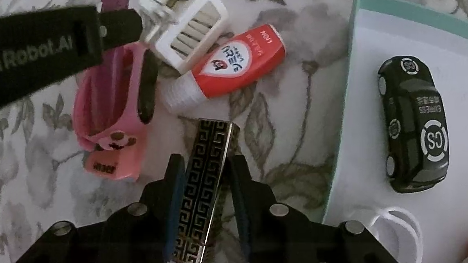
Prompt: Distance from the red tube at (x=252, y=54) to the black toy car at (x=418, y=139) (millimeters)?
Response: 96 mm

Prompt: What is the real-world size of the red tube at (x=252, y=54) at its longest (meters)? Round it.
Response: 0.08 m

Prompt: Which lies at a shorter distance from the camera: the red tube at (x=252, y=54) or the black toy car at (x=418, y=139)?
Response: The black toy car

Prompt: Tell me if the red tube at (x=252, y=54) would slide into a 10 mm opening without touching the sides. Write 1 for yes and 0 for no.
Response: 0

